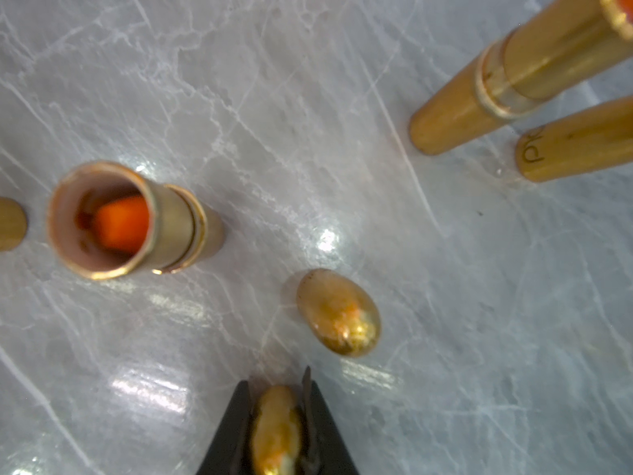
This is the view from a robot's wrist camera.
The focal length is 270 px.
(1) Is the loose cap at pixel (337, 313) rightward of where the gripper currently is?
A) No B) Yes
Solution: B
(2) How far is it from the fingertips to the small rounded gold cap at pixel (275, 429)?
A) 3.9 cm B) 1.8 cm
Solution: B
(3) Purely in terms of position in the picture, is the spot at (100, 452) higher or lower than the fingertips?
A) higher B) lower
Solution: B
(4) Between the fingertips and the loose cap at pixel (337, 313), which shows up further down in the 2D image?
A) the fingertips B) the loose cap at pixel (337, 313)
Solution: A
